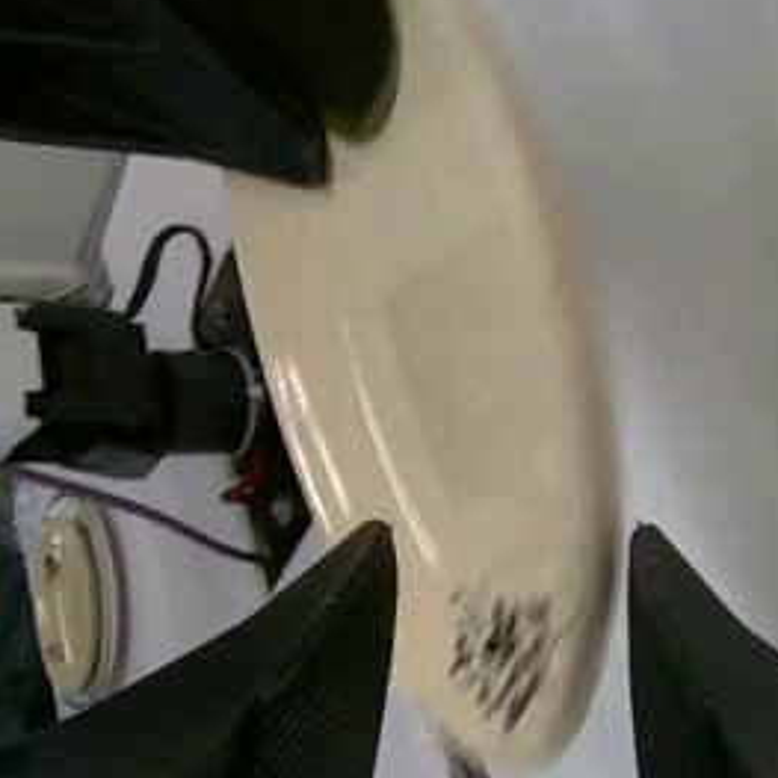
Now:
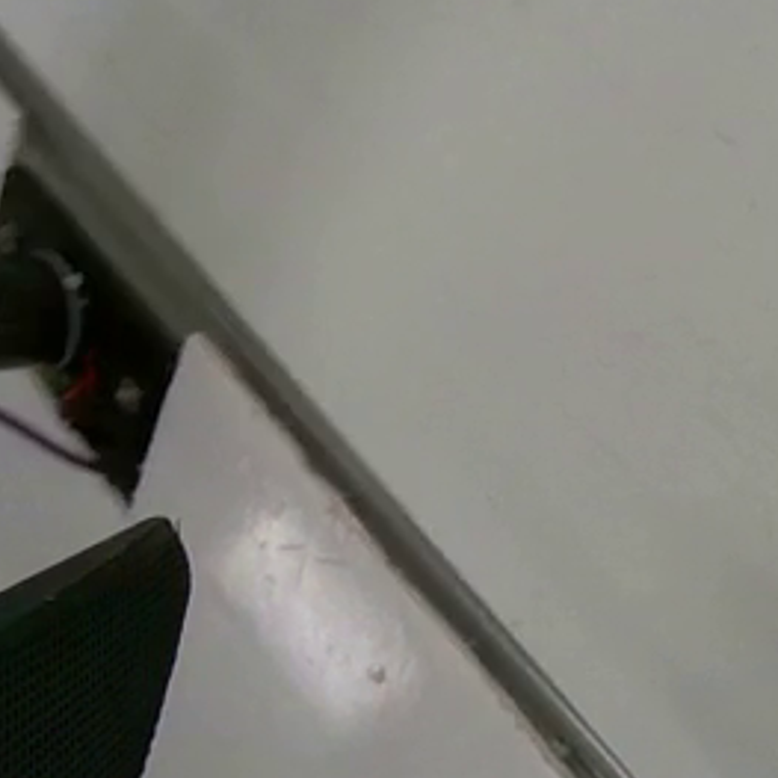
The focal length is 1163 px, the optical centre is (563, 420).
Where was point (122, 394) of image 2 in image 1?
[276, 506]
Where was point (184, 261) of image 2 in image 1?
hidden
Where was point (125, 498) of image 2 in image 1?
[267, 584]
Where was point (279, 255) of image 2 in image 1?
hidden
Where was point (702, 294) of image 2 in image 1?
hidden
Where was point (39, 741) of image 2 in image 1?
on the gripper
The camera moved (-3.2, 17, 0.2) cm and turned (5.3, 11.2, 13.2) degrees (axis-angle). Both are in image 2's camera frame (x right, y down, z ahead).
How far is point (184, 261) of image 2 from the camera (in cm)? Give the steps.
Match in image 1: hidden, so can't triangulate
Estimated depth ≈ 58.2 cm
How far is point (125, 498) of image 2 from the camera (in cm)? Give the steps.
Match in image 1: (267, 584)
Lens distortion: small
With the camera's turn undone = (267, 584) rotated by (-5.3, -11.2, -13.2) degrees = (66, 808)
Disparity in y = 808 − 498 = 310 px
Pixels from centre = 808 − 420 = 388 px
Depth = (focal length × move down − pixels from centre × move ahead) ÷ disparity = (1163 × 17 − 388 × 0.2) ÷ 310 = (19771 − 77.6) ÷ 310 = 19693.4 ÷ 310 = 63.5 cm
